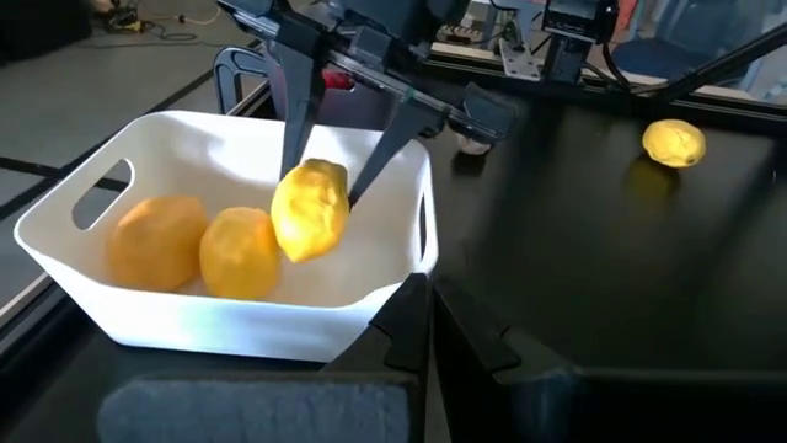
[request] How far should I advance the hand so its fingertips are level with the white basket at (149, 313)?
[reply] About 74 millimeters along the axis.
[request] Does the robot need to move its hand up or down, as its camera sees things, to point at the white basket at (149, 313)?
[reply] Nudge it down.
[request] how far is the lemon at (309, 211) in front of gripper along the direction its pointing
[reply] The lemon at (309, 211): 114 millimeters.
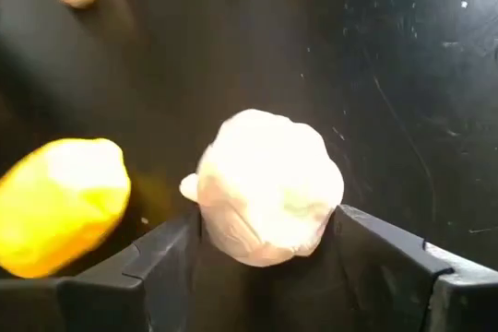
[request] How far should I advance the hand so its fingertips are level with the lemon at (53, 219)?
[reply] About 17 millimeters along the axis.
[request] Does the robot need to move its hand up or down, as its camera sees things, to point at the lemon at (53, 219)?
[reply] Nudge it down.
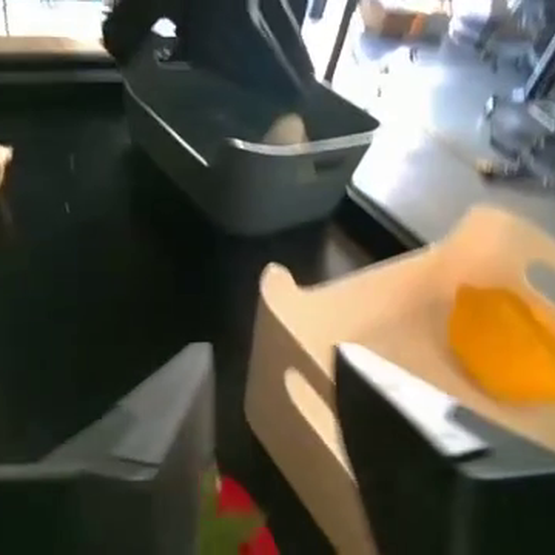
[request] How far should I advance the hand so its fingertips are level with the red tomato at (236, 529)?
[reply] About 21 millimeters along the axis.
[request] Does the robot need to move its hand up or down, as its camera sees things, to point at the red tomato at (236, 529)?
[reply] Nudge it down.
